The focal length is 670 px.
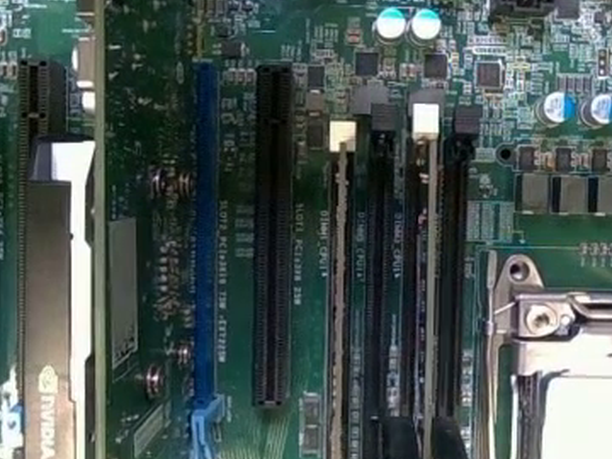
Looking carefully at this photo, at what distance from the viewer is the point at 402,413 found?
18.1cm

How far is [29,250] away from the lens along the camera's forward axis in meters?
0.118

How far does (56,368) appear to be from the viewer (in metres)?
0.118

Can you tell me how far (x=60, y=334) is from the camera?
0.387ft

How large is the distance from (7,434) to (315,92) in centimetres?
12.6

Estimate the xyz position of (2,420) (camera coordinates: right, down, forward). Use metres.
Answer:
(-0.083, 0.052, 0.190)

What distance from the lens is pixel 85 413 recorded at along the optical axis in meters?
0.119

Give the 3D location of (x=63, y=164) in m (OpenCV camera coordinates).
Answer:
(-0.041, -0.011, 0.119)

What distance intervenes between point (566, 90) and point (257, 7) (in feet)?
0.287

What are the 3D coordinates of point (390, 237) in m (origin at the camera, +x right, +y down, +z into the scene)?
(0.023, 0.002, 0.180)

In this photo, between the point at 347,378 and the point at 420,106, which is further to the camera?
the point at 347,378

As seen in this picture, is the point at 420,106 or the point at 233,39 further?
the point at 233,39

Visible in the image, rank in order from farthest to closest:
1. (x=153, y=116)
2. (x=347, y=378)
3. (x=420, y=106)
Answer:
1. (x=347, y=378)
2. (x=420, y=106)
3. (x=153, y=116)

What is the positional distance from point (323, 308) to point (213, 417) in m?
0.042

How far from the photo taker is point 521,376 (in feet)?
0.583

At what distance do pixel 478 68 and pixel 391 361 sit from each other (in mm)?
83

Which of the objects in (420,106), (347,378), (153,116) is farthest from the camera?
(347,378)

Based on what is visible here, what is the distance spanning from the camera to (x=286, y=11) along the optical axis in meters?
0.182

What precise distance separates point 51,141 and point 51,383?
1.65 inches

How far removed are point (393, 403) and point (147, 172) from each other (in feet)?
0.305

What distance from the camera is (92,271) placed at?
0.117 metres

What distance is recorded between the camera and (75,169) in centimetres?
11.8
